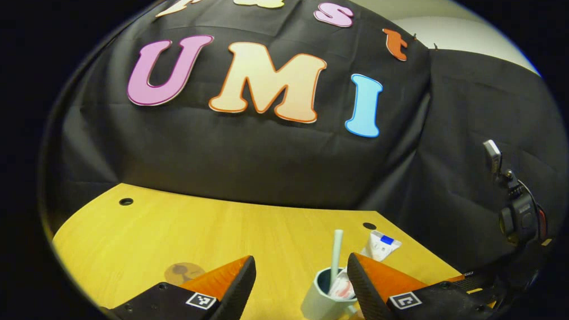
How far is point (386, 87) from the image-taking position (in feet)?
2.22

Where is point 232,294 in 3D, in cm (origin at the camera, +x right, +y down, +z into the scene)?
(-3.4, 8.5, 7.2)

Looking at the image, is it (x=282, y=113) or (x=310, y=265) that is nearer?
(x=310, y=265)

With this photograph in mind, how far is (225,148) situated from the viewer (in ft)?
1.88

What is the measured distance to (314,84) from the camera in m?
0.60

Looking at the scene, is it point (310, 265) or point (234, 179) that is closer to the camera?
point (310, 265)

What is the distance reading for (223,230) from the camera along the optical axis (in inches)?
16.23

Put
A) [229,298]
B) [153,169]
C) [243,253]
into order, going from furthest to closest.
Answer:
[153,169]
[243,253]
[229,298]

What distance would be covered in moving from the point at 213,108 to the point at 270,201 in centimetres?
42.5

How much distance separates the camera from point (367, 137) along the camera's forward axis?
2.337 feet

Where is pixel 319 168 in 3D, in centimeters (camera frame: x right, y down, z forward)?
(13.4, 3.9, 68.3)

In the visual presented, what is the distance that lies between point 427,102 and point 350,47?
0.56 metres

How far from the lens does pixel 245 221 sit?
1.590ft

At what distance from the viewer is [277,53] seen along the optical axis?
0.53 m

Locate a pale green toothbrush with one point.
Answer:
(336, 250)

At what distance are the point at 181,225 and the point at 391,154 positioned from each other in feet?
3.00

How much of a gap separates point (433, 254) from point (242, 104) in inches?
36.45

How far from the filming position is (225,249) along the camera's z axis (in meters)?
0.33
